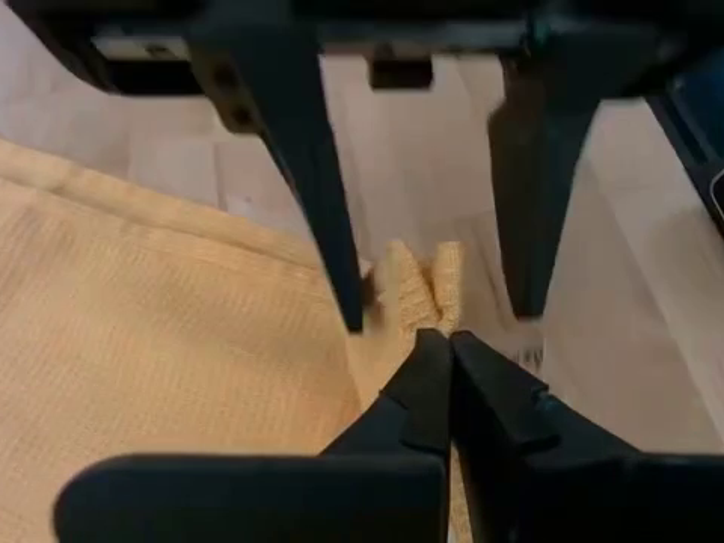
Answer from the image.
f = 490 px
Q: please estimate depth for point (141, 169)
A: Close to 27.0 centimeters.
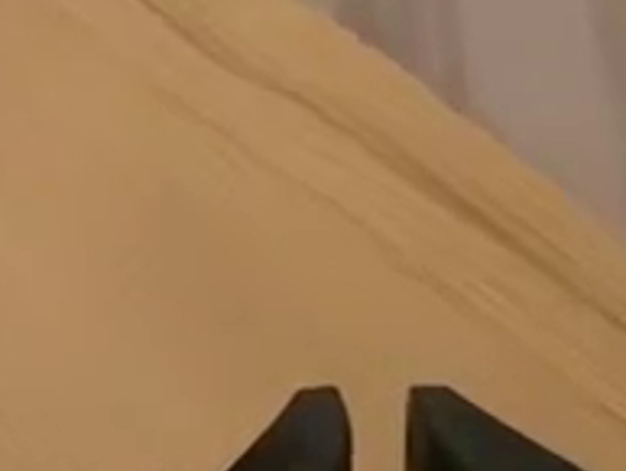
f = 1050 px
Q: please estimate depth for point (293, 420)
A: Close to 9.7 centimeters.
